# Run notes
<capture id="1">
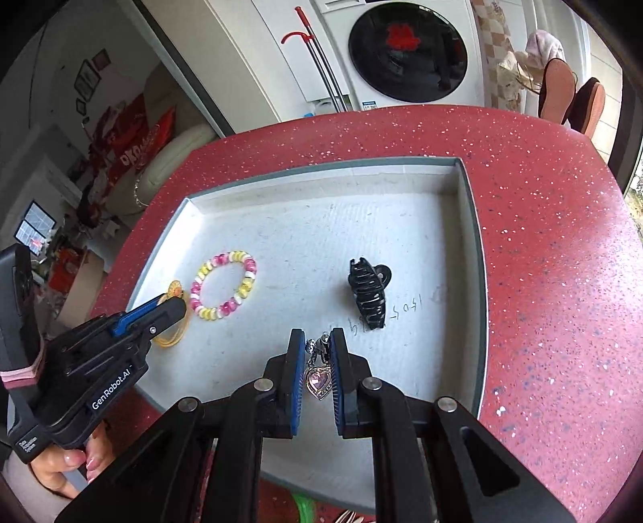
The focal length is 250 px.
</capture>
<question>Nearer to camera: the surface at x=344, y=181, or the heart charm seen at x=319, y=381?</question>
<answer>the heart charm seen at x=319, y=381</answer>
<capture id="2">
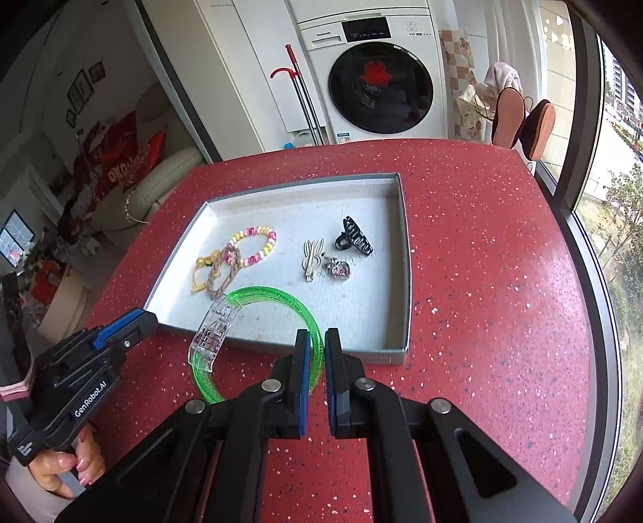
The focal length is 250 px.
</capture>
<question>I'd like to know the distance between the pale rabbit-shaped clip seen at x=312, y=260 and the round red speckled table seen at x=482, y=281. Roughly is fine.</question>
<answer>roughly 0.17 m</answer>
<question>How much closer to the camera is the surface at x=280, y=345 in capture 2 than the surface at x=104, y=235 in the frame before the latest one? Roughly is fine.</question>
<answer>2.14 m</answer>
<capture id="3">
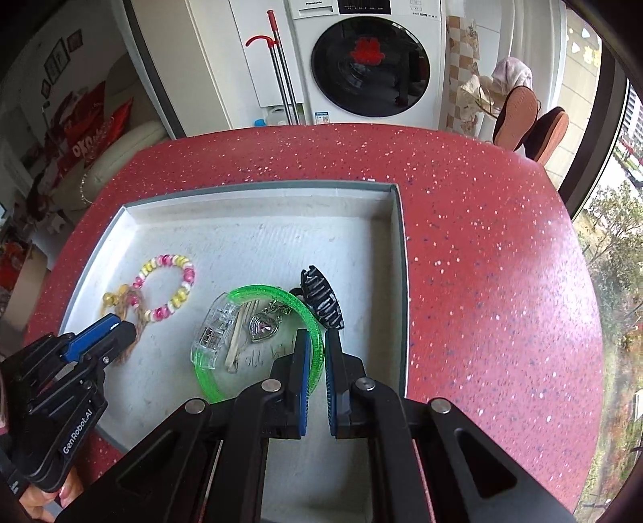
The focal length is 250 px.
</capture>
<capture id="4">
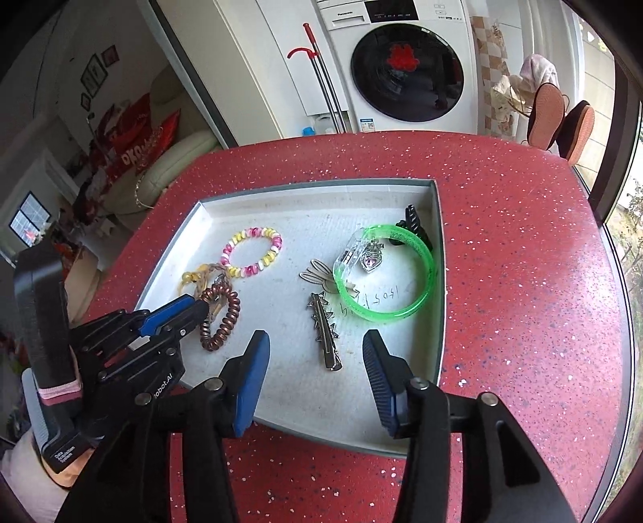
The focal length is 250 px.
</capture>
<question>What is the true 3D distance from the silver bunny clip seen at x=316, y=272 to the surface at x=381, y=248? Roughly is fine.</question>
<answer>roughly 0.06 m</answer>
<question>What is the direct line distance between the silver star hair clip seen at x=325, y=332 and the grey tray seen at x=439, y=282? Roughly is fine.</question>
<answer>roughly 0.09 m</answer>
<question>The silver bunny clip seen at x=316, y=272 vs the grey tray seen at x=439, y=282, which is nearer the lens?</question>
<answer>the grey tray</answer>
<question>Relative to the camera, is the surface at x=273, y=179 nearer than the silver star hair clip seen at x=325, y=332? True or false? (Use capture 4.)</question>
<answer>false</answer>
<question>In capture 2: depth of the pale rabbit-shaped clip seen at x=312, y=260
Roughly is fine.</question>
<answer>roughly 0.26 m</answer>
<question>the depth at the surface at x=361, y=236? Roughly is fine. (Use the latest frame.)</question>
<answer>roughly 0.18 m</answer>
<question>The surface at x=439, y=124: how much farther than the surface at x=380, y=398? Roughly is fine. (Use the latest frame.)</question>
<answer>roughly 0.79 m</answer>
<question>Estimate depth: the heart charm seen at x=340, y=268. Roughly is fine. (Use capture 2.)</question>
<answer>roughly 0.24 m</answer>
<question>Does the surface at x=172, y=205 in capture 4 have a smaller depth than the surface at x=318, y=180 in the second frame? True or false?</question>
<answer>false</answer>
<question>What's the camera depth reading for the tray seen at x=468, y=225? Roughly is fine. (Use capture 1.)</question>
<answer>roughly 0.13 m</answer>
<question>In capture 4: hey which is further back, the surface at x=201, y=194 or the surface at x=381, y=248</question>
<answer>the surface at x=201, y=194</answer>
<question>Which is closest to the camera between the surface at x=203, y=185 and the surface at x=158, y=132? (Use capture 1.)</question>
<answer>the surface at x=203, y=185</answer>
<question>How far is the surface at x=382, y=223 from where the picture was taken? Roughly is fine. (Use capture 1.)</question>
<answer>roughly 0.17 m</answer>
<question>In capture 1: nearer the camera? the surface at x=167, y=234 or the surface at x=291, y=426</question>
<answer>the surface at x=291, y=426</answer>
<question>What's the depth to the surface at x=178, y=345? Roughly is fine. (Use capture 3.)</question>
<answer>roughly 0.15 m</answer>
